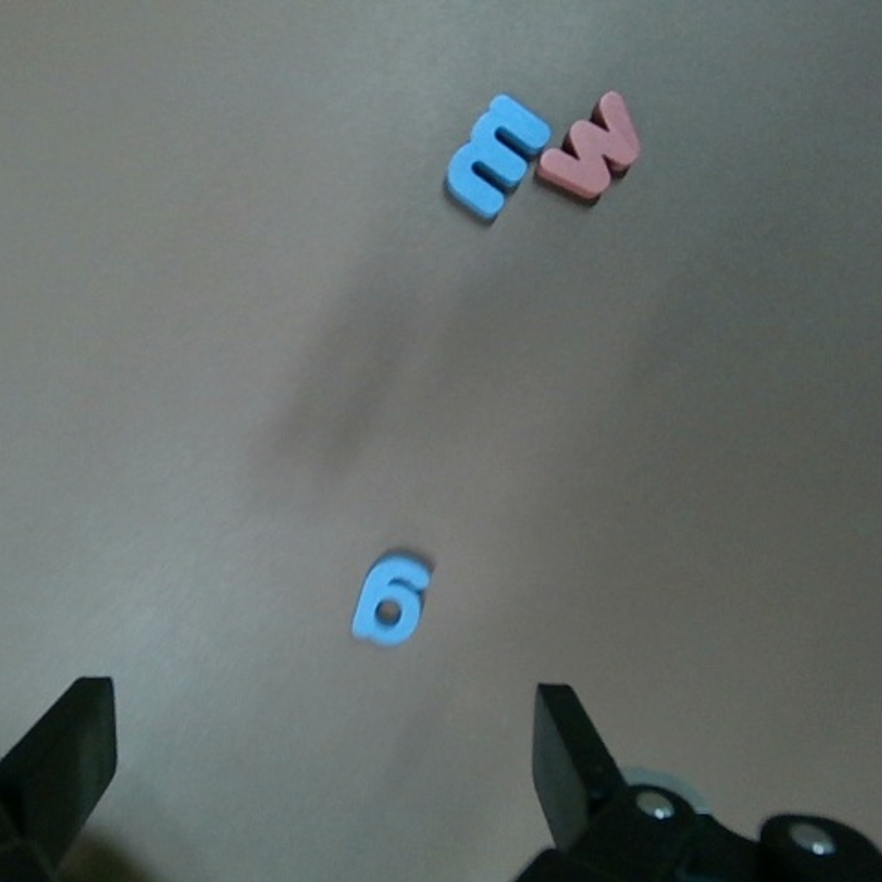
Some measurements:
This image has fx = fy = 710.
Tell me the width of the small blue letter at column 509, row 133 in the real world. (in cm) Return JSON. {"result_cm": 2.2}
What's the overall length of the small blue letter at column 509, row 133 in cm? Return JSON. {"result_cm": 3.9}
How far back from the lens is the small blue letter at column 509, row 133 in cm? Return JSON. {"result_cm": 24.9}
